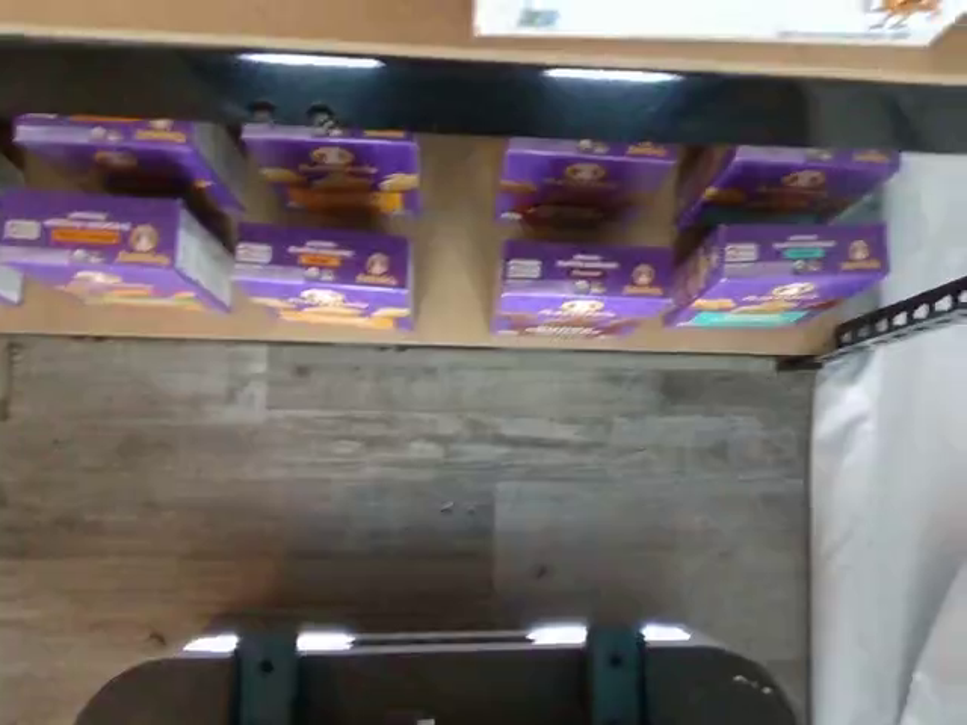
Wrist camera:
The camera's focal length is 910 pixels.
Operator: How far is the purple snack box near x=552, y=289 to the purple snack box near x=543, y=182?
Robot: 12.9 centimetres
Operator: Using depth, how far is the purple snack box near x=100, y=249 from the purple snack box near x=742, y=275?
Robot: 52.0 centimetres
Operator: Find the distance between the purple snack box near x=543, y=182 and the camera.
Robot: 81.9 centimetres
